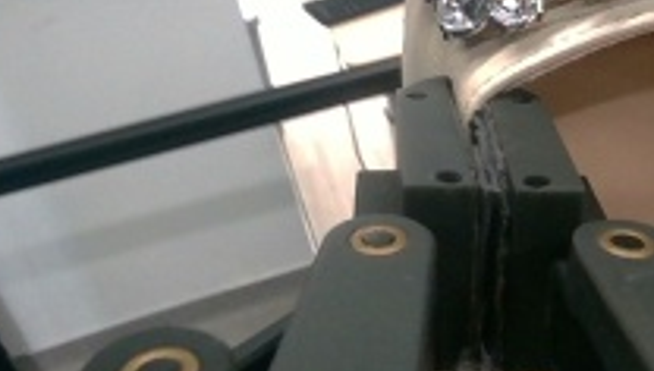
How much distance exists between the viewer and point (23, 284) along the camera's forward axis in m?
1.62

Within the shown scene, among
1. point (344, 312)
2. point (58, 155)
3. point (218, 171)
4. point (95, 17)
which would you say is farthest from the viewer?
point (218, 171)

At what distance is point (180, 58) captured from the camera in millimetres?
1434

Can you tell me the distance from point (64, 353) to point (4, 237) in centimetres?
34.3

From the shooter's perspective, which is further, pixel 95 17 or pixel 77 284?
pixel 77 284

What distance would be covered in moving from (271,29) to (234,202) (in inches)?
16.68

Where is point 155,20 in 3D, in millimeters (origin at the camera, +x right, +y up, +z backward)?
(-334, 328, -1385)

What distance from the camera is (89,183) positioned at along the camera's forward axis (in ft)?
5.01

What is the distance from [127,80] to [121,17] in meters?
0.13

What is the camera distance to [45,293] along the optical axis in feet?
5.39

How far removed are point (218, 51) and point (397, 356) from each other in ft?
4.69

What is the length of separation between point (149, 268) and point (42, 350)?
0.32 meters

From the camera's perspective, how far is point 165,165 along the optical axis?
1.54m

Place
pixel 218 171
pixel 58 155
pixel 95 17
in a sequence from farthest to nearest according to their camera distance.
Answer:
pixel 218 171, pixel 95 17, pixel 58 155

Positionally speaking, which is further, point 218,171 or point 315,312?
point 218,171

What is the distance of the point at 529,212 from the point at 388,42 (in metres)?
1.11

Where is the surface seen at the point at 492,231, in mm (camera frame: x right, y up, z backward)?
(22, -6, -88)

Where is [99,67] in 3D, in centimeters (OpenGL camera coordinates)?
(-44.8, 23.7, -141.3)

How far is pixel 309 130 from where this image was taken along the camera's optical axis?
1.73 m

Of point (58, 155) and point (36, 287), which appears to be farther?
point (36, 287)

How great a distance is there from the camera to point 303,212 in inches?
65.93

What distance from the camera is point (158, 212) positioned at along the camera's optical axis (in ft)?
5.23

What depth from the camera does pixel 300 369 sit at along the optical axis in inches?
2.36
